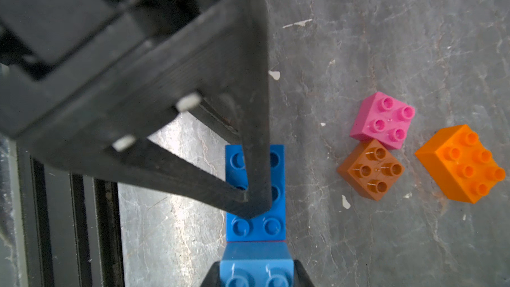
Query: If the gripper moves 0.1 meters in the direction it points, is it still short of the pink brick @ column 384, row 117, or not?
Result: Nope
Query: How big is the gap between the gripper tips and the orange brick @ column 453, row 156 (m)? Leave out the unit.
Result: 0.164
Query: Horizontal and vertical move so the jaws point at the pink brick @ column 384, row 117 (m)? Leave out the unit. Count right and up as positive.
Result: [0.095, 0.054]
